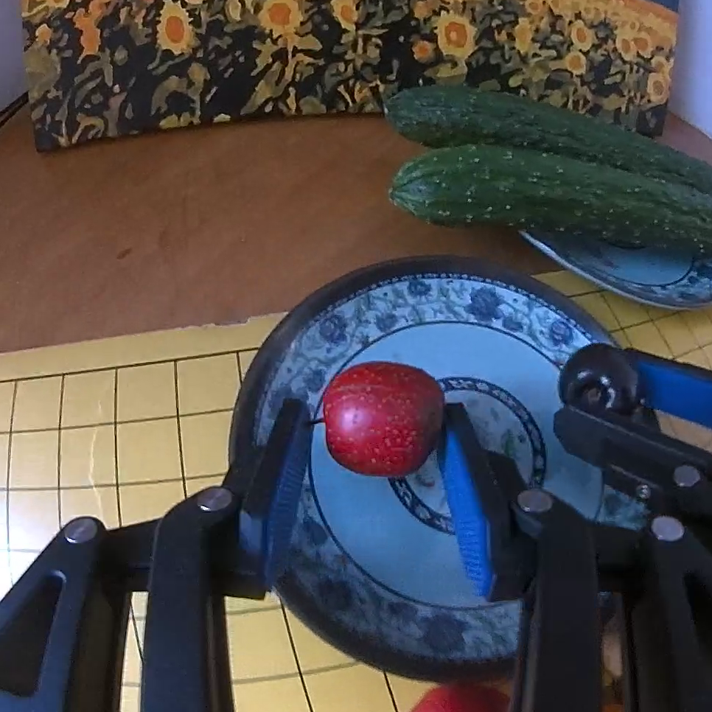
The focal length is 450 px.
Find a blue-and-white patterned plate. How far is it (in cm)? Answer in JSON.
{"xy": [647, 275], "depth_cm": 19.9}
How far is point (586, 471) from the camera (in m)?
0.138
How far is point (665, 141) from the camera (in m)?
0.335
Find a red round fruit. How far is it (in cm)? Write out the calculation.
Location: (381, 411)
Edges: (322, 415), (442, 423)
Span in the image = √((442 - 322)² + (423 - 415)²) = 120 px
Physical span ≈ 2.9 cm
Distance = focal length · physical span / span in the image = 450 · 2.9 / 120 = 10.9 cm
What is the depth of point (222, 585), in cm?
6.3
